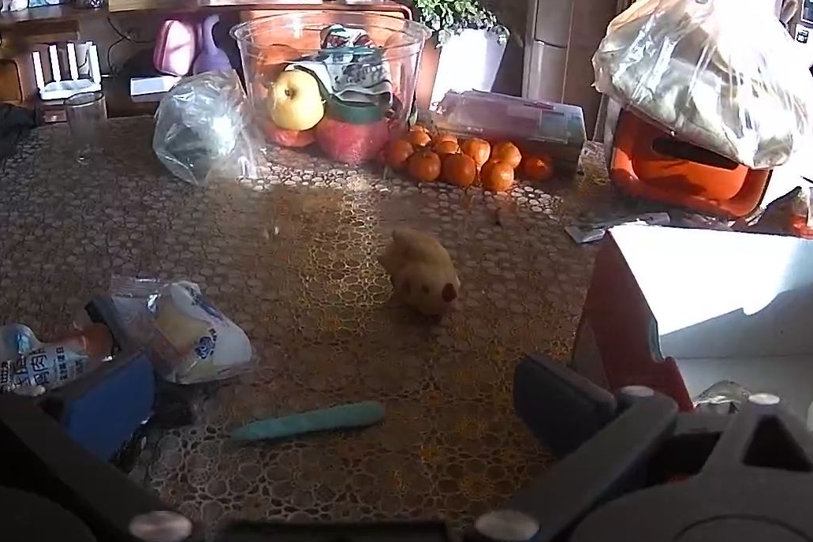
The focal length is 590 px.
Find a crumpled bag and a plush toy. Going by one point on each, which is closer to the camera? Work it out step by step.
Crumpled bag: pixel (199, 128), depth ≈ 62.5 cm
Plush toy: pixel (424, 274), depth ≈ 42.2 cm
Compare the depths: 42.2 < 62.5
Closer to the camera: plush toy
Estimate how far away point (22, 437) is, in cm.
7.2
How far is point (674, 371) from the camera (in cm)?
23.1
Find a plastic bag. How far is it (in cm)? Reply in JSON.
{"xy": [696, 125], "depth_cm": 47.4}
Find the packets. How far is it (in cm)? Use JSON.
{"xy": [184, 330], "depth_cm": 34.7}
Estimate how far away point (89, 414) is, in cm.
10.3
